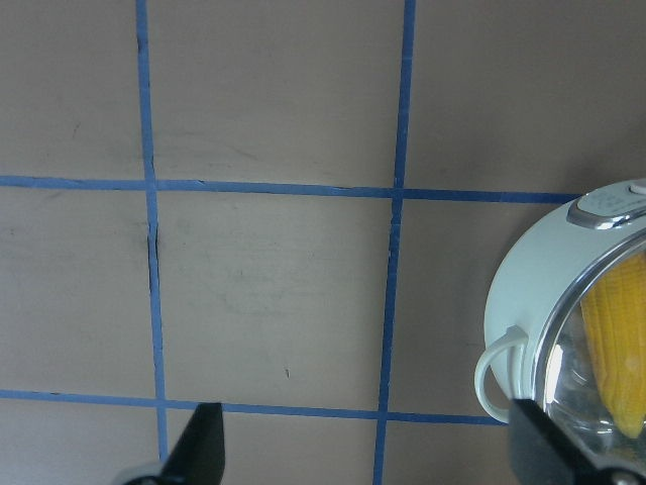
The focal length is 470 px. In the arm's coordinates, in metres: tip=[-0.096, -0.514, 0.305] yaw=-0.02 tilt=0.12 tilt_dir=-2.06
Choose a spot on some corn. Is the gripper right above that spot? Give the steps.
Corn: pixel (613, 307)
Where the gripper would land: (354, 239)
Error right in the image ~ 0.204 m
Error up in the image ~ -0.039 m
Image right, in the arm's axes = (cos(yaw), sin(yaw)) = (cos(-0.02), sin(-0.02)) = (1.000, -0.020)
Image up, in the arm's axes = (-sin(yaw), cos(yaw)) = (0.020, 1.000)
Move = error right * image right + error up * image up = 0.204 * (1.000, -0.020) + (-0.039) * (0.020, 1.000) = (0.203, -0.043) m
Target = tip + move = (-0.096, -0.514) + (0.203, -0.043) = (0.107, -0.557) m
Distance to move = sqrt(0.203**2 + (-0.043)**2) = 0.208 m
Lined up (within 0.02 m)? 0.208 >= 0.02, so no
